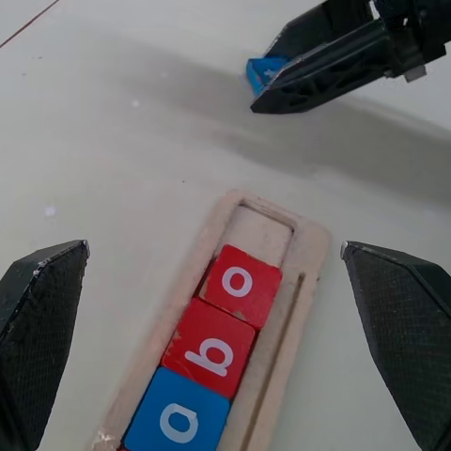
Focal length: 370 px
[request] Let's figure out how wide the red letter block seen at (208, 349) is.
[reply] 1.2in
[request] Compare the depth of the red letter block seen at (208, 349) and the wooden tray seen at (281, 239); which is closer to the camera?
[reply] the red letter block
